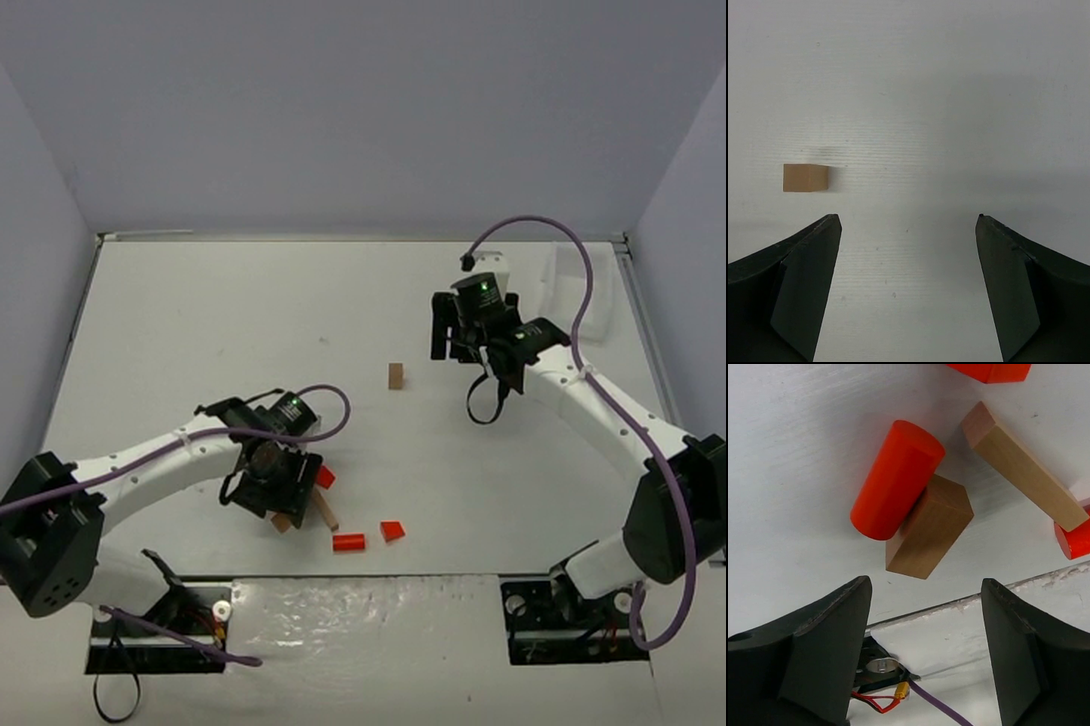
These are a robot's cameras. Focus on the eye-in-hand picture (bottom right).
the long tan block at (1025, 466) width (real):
0.6 inches.
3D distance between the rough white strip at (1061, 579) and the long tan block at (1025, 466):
5.1 inches.
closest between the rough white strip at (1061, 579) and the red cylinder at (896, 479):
The red cylinder.
